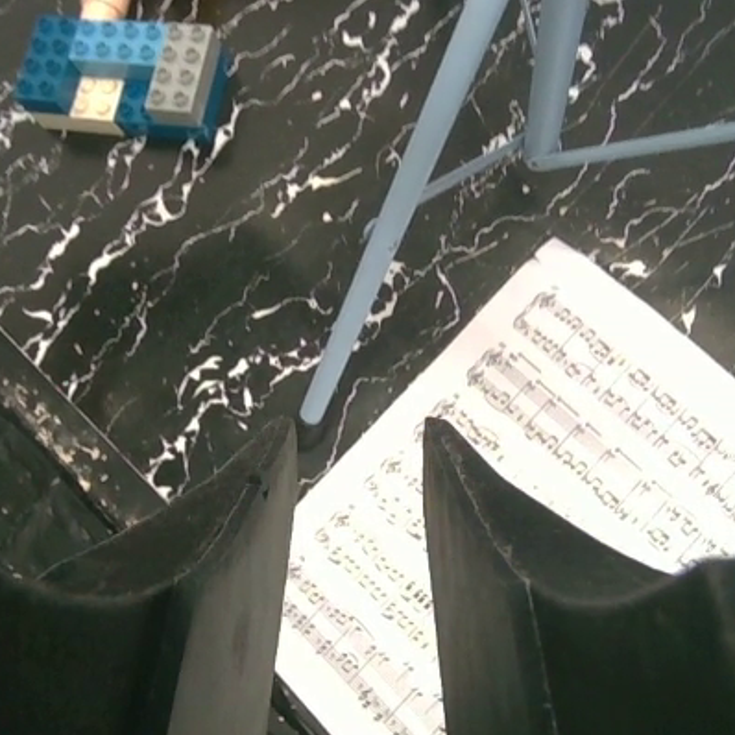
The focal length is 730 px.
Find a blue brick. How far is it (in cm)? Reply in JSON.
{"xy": [119, 48], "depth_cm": 47.5}
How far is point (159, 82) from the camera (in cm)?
46.5
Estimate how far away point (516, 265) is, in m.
0.441
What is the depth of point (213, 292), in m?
0.464
